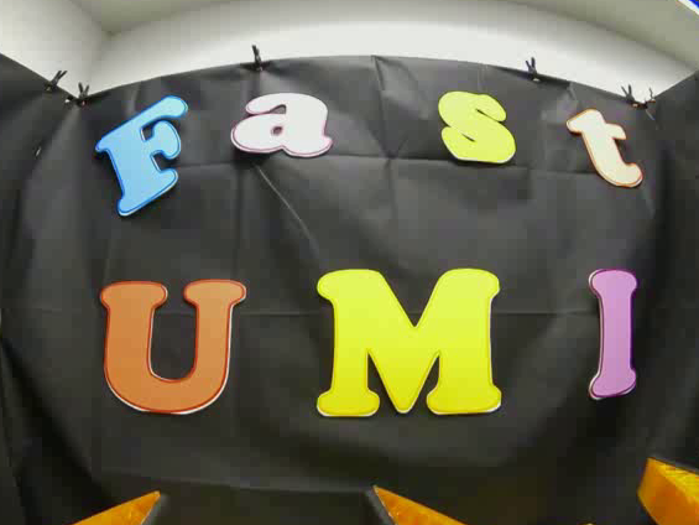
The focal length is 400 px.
What's the length of the vector from the surface at [554, 438] to the surface at [540, 250]? Use a full sentence.
The surface at [554, 438] and the surface at [540, 250] are 427 mm apart.

Tell me how far it is between the surface at [423, 61] and the surface at [12, 202]. Reply in plain English.
Straight-line distance, the surface at [423, 61] to the surface at [12, 202]: 1155 mm.

Find out if the surface at [540, 250] is farther than 1900 mm from the camera
Yes or no?
No.

Are the camera and the surface at [554, 438] more than 300 mm apart? Yes or no?
Yes.

